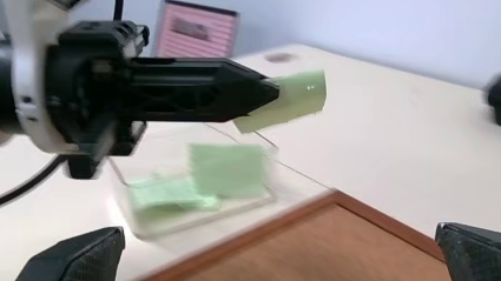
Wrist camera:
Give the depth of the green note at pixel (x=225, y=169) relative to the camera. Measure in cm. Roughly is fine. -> 44 centimetres
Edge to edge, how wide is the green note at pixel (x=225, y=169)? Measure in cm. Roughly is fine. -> 7 centimetres
